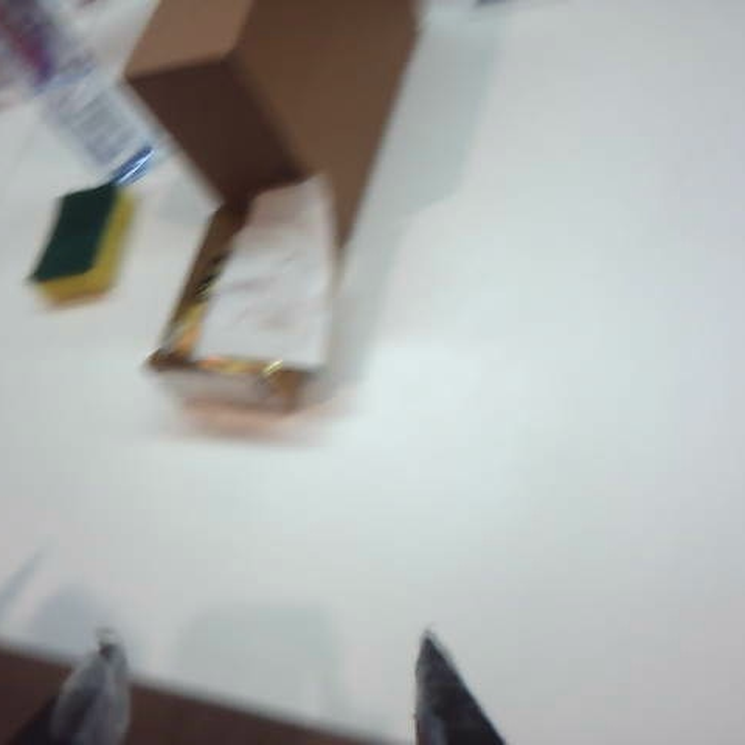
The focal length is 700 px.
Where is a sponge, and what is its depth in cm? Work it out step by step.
Location: (81, 255)
Edge pixels: (63, 301), (110, 183)
Span in the image = √((110 − 63)² + (301 − 183)²) = 127 px
True span ≈ 11.9 cm
Distance = focal length × true span / span in the image = 700 × 11.9 / 127 = 65.6 cm
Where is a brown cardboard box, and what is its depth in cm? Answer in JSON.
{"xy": [275, 92], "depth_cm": 44.3}
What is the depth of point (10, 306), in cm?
68.3
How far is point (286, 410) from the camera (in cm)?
48.8
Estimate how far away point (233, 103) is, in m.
0.439
